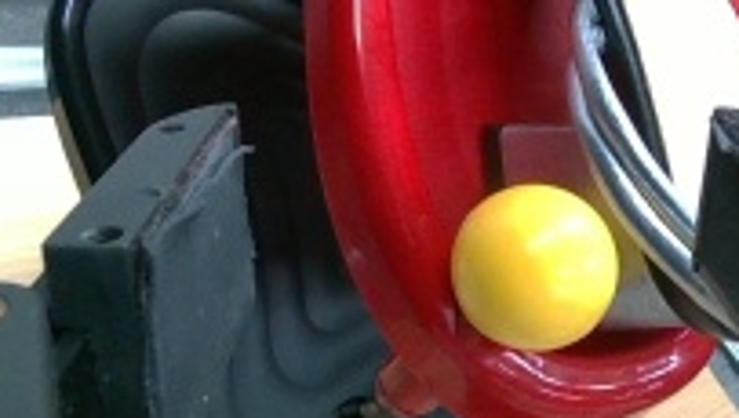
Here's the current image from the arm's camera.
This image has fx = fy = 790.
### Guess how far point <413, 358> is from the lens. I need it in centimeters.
Close to 16.6 cm.

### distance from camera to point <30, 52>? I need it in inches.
About 54.4 in from the camera.

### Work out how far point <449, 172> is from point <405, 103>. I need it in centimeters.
They're about 2.0 cm apart.

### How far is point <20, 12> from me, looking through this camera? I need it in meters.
I'd estimate 1.434 m.

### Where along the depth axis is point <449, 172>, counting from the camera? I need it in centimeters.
17.5 cm, roughly.

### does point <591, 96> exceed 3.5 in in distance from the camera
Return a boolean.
true

